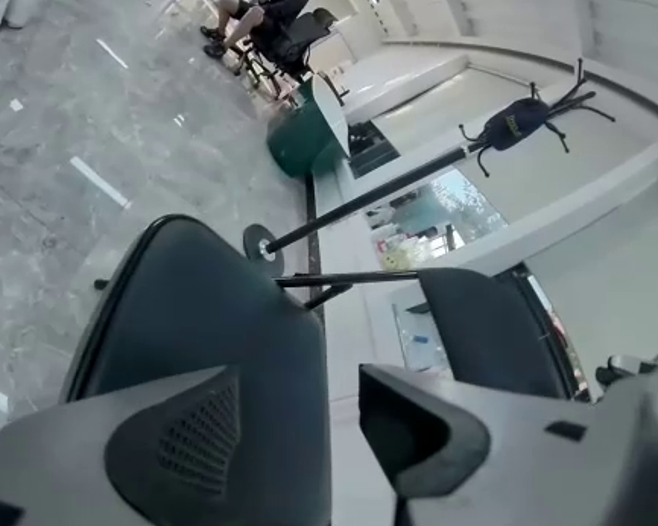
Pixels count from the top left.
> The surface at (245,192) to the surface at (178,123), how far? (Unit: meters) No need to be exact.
0.48
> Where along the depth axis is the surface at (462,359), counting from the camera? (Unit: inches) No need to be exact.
13
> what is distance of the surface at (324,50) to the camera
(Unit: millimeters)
4013
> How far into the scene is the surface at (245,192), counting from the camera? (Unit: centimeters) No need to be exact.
114
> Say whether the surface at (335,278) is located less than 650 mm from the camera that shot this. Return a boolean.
True
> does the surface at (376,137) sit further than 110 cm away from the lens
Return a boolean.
True
